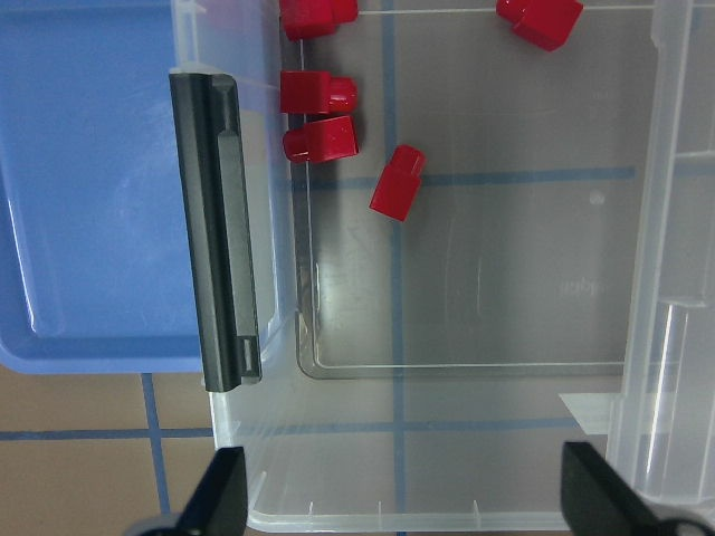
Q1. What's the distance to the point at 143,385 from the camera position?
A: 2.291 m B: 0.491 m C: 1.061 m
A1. B

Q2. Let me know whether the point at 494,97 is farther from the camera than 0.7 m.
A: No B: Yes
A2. A

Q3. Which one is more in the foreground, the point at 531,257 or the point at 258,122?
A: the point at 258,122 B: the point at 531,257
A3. A

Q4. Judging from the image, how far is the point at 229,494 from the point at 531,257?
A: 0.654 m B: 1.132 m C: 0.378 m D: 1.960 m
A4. C

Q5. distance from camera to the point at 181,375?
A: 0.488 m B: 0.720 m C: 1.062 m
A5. A

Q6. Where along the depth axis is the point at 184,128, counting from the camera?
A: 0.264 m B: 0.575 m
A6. A

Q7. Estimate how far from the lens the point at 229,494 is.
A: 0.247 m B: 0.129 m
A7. B

